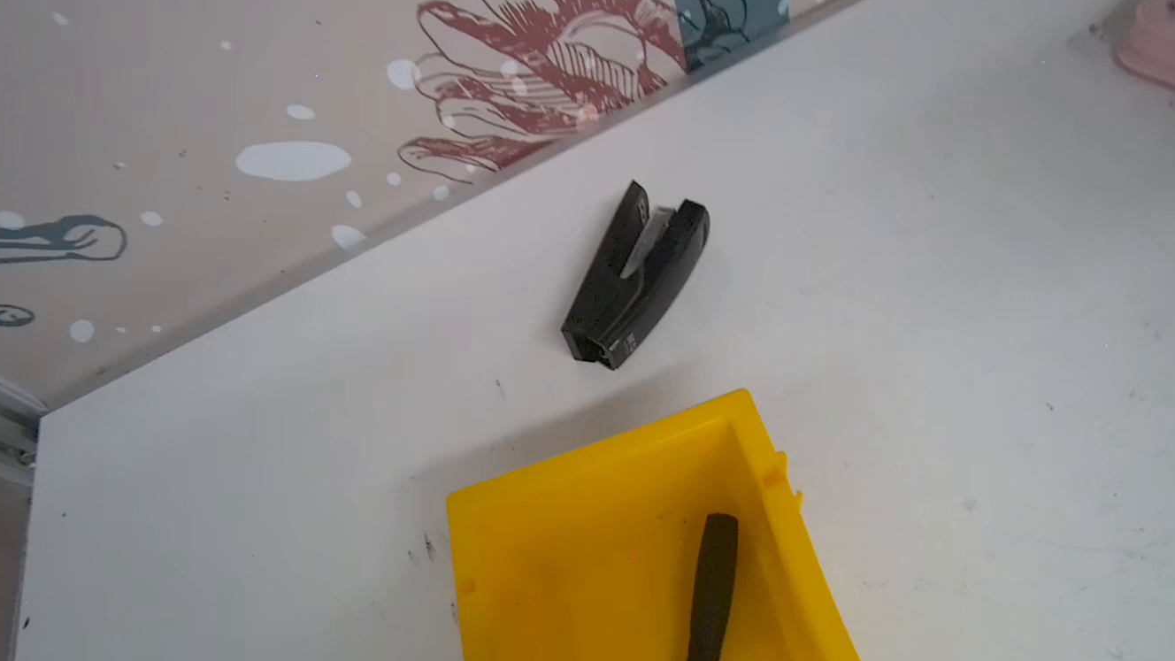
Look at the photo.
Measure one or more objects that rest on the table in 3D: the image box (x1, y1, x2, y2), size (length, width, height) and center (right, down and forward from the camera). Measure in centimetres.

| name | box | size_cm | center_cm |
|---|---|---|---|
| black stapler | [562, 181, 710, 370] | [10.3, 5.1, 2.9] | [2.9, -2.0, 33.7] |

